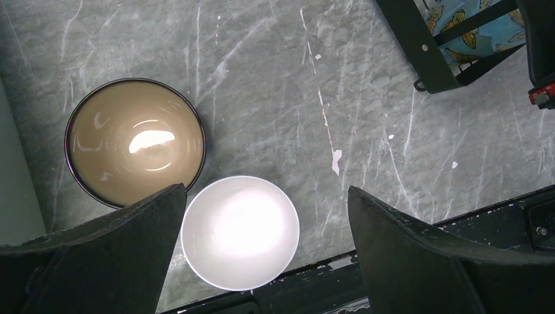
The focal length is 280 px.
Checking alignment with the white bowl at [239, 227]: does the arm go left or right?

Left

What's the forward offset of the brown bowl at [135, 139] from the fingertips along the tool axis?

12.7 centimetres

how much do we shift the wrist sideways to center the fingers on the brown bowl at [135, 139]

Left: 14.8 centimetres

Along the line the hand is pointing, how far ahead of the fingertips does the white bowl at [239, 227] lie?

6.6 centimetres

